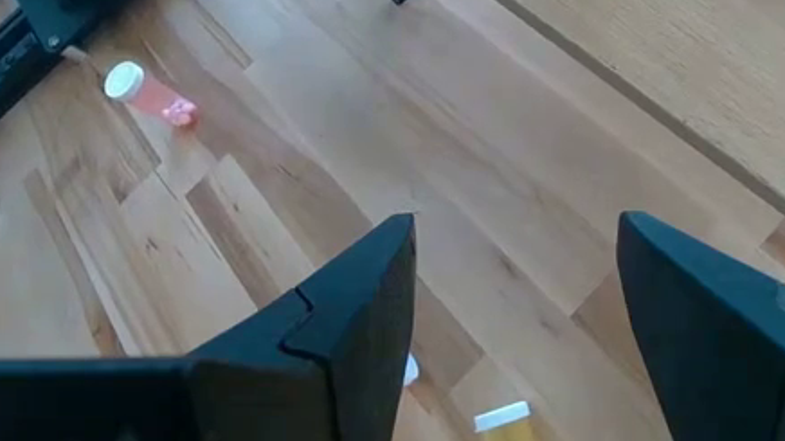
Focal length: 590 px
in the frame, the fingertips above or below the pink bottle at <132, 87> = below
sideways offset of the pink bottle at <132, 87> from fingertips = left by 23.6 centimeters
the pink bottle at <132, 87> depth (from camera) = 38.3 centimeters
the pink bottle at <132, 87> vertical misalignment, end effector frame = down by 4.9 centimeters
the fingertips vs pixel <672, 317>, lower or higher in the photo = higher
